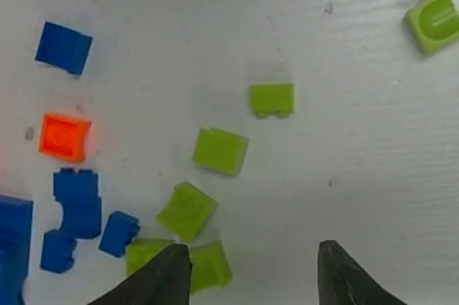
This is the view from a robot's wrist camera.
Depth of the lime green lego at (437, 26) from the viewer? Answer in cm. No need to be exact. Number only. 19
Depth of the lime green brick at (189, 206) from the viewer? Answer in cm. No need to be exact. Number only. 21
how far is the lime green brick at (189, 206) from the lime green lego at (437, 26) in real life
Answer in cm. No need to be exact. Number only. 11
